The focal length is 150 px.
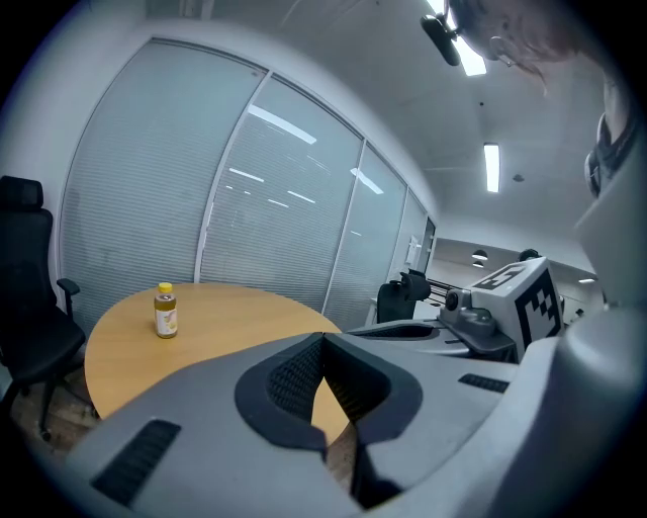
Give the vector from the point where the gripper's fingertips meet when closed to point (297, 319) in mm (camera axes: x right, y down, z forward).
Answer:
(-132, 247, 635)

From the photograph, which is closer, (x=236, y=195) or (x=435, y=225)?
(x=236, y=195)

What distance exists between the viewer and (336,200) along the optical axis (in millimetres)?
1287

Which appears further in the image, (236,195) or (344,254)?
(344,254)

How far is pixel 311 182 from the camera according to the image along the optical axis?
1117 mm

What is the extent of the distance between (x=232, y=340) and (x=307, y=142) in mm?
1336

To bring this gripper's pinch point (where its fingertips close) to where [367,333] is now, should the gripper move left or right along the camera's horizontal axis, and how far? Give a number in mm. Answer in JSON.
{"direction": "right", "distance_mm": 36}

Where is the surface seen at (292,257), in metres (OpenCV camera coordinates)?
(-0.229, -0.022, 1.172)

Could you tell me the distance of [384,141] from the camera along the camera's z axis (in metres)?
1.517

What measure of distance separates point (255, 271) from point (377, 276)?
149.7 centimetres

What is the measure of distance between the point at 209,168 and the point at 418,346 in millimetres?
1132

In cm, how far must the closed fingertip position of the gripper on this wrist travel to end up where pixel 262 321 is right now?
62.7

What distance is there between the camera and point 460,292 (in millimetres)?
121

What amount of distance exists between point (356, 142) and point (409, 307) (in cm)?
155.0

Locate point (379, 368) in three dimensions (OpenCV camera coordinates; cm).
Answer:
(2.6, 4.9, 5.8)

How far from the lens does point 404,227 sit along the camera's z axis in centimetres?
210.2

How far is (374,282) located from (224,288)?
1665mm

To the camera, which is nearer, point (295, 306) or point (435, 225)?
point (295, 306)

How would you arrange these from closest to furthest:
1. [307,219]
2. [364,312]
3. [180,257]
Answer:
[180,257]
[307,219]
[364,312]

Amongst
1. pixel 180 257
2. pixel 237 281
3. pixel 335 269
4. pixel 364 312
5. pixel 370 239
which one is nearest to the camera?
pixel 180 257

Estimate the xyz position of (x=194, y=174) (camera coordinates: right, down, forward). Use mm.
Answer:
(-736, -497, 661)

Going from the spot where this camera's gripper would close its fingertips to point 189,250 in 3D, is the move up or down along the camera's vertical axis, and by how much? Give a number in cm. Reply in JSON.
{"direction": "up", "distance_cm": 11.3}

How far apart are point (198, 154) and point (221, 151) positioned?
0.464 feet

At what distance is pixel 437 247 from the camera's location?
11.522 feet

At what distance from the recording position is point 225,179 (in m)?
0.781

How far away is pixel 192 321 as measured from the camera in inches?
17.83

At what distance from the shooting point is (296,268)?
1212 mm
